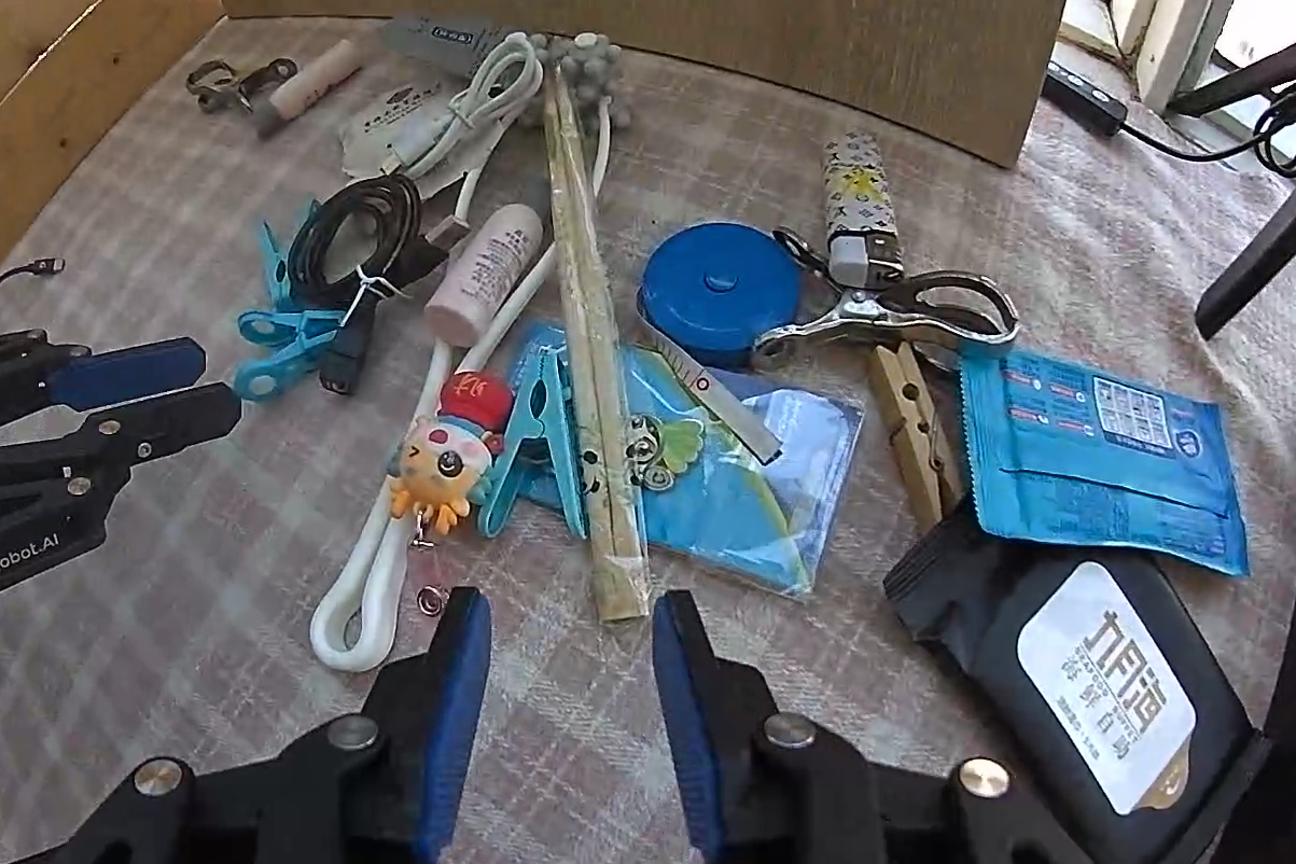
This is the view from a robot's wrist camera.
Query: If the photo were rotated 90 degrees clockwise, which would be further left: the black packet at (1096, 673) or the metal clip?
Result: The black packet
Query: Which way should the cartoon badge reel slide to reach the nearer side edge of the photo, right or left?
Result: Left
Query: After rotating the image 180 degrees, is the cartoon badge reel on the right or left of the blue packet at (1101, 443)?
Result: Right
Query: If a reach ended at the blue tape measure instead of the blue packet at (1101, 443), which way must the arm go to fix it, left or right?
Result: Right
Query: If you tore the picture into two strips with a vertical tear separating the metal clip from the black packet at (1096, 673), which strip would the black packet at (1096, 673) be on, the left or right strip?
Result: Right
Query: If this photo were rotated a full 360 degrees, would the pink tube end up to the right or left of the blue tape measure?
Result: Left
